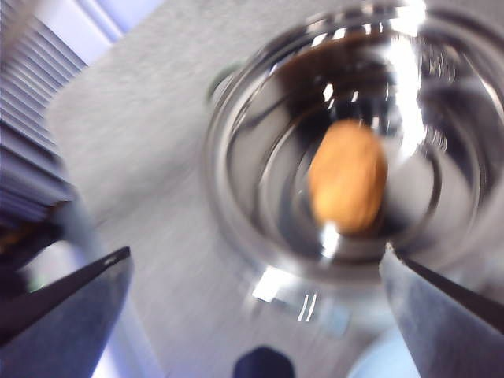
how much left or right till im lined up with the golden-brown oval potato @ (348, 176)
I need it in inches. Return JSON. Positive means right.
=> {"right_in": 2.8}
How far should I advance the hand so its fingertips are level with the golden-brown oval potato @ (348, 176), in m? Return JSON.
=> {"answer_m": 0.143}
